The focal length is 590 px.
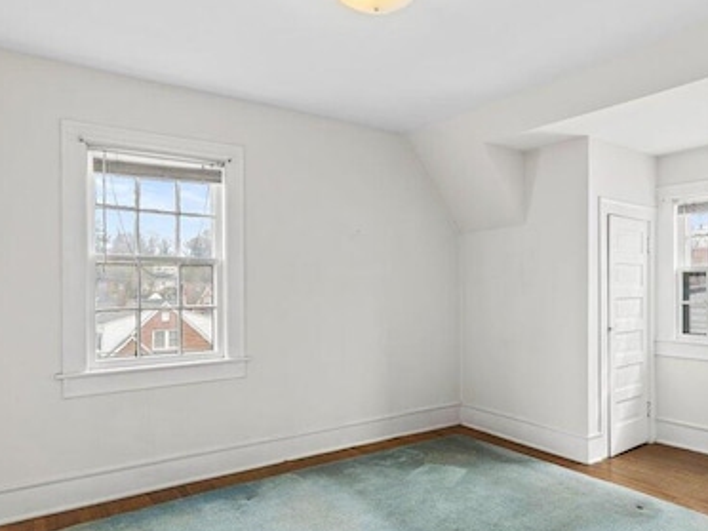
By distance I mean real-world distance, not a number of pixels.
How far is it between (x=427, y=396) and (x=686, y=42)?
3343 mm

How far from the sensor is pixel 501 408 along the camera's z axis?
4.78 m

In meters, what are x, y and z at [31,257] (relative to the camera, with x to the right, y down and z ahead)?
(-1.79, -0.03, 3.59)

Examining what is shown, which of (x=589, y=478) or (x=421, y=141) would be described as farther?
(x=421, y=141)

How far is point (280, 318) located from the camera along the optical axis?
438cm

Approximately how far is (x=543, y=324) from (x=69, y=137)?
11.2 ft

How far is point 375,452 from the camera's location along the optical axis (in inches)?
176

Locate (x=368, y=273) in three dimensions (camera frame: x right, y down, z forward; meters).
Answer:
(0.13, 0.07, 4.79)

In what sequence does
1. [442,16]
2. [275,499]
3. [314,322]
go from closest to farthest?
[442,16]
[275,499]
[314,322]

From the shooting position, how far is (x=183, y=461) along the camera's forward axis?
13.0 feet

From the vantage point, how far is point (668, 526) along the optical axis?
9.48 ft

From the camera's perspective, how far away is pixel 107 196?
153 inches

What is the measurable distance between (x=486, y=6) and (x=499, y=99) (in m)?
1.32

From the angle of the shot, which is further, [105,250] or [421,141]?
[421,141]

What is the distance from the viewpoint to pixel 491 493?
3472 millimetres

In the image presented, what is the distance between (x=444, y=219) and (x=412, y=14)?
100 inches

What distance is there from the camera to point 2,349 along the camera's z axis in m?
3.49

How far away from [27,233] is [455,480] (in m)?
2.94

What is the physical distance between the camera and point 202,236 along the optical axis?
4182 millimetres

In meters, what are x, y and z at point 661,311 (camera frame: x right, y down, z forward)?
(2.50, 0.37, 4.50)

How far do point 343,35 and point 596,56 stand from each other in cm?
140

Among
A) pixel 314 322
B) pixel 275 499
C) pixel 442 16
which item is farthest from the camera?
pixel 314 322

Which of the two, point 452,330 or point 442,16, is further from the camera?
point 452,330
